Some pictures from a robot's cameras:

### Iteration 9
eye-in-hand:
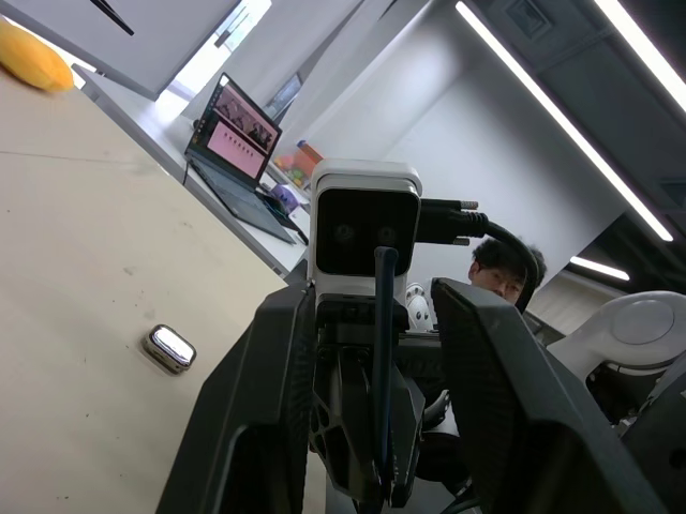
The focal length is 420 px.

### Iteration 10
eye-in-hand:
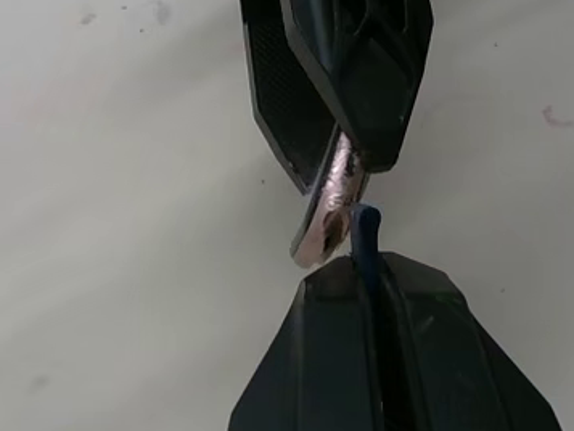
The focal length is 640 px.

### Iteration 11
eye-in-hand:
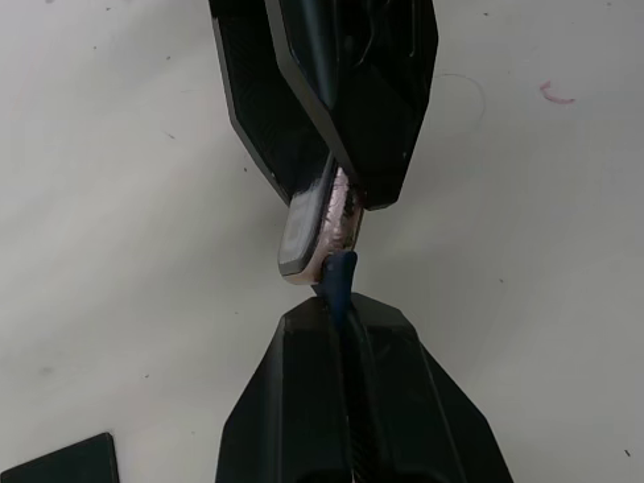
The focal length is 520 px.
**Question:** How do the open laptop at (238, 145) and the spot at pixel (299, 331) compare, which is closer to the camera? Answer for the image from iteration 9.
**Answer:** The spot at pixel (299, 331).

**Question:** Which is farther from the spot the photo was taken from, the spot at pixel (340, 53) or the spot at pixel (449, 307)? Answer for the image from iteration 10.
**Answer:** The spot at pixel (340, 53).

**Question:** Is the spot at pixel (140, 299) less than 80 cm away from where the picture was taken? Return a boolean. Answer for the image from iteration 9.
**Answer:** True

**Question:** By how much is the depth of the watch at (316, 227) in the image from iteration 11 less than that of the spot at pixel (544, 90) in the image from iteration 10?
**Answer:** 12.8 cm.

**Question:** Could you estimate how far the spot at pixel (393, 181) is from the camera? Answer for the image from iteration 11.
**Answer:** 9.7 cm.

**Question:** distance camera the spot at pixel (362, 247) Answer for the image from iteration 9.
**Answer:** 18.2 cm.

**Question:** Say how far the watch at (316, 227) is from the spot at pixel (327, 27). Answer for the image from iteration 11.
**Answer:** 3.6 cm.

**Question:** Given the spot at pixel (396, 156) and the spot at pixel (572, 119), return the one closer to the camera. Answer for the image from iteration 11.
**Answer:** The spot at pixel (396, 156).

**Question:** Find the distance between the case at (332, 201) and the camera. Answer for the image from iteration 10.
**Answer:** 11.1 cm.

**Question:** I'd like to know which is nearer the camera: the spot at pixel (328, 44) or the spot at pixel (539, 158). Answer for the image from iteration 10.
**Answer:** The spot at pixel (328, 44).

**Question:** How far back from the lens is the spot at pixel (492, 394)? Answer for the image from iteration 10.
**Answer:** 6.5 cm.

